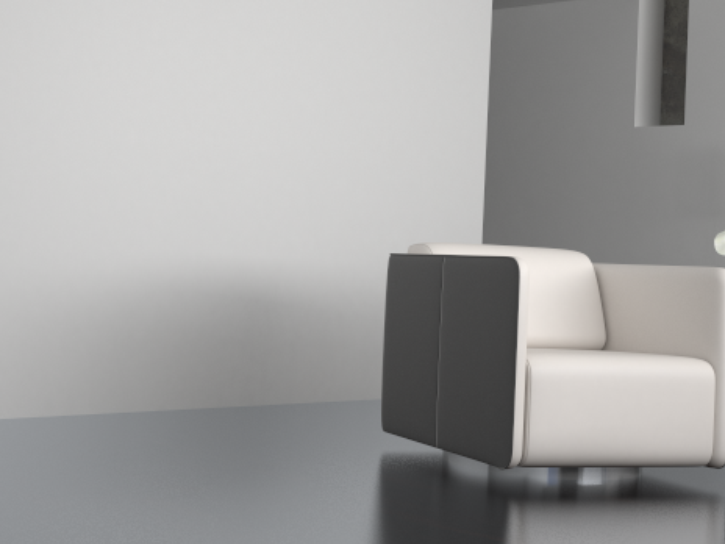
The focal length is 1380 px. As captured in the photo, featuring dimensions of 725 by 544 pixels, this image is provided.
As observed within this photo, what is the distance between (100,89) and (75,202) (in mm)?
444

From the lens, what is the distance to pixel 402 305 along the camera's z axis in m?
4.65

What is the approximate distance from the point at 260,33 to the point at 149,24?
61 cm

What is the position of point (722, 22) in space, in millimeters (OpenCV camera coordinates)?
(1964, -1371, 7706)

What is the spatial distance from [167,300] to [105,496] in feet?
6.71

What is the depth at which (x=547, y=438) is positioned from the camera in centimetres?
404

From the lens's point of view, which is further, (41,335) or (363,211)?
(363,211)

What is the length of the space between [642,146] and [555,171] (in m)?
0.59

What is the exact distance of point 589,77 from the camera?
8.24 m

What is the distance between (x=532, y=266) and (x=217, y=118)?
157cm

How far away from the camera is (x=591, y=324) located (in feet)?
15.7

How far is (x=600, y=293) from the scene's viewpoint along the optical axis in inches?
191

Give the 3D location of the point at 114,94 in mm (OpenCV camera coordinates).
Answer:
(-950, -681, 5198)

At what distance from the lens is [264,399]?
587 cm

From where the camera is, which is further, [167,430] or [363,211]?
[363,211]

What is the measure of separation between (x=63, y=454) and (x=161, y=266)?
1.42 meters

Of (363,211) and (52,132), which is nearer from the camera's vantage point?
(52,132)

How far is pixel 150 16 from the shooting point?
532cm

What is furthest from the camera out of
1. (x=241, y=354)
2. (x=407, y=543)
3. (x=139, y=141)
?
(x=241, y=354)

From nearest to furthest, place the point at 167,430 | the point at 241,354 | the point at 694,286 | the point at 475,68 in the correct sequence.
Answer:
the point at 694,286 → the point at 167,430 → the point at 241,354 → the point at 475,68

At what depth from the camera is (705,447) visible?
14.0ft

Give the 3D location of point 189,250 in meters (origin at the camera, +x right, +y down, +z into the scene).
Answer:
(-0.70, -0.09, 5.52)

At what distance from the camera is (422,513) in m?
3.50
